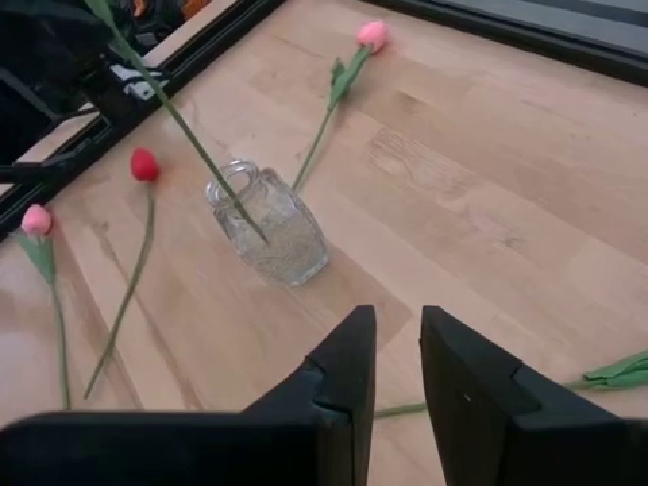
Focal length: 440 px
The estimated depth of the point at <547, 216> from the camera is 34.9 cm.
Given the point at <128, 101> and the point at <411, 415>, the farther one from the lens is the point at <128, 101>.
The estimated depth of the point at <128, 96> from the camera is 68.3 cm.
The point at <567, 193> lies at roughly 35.2 cm from the camera.
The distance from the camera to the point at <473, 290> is 34.4 cm.
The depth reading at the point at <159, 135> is 66.3 cm.
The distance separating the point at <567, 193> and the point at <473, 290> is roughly 11.7 cm.
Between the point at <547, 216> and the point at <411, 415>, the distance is 19.5 cm.
